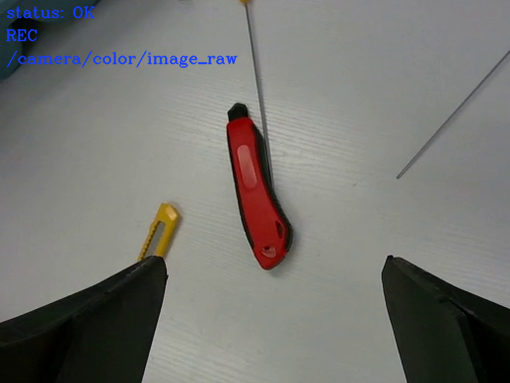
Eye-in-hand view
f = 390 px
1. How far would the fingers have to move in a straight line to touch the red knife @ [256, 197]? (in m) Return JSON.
{"result_m": 0.192}
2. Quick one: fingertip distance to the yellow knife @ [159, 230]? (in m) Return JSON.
{"result_m": 0.249}
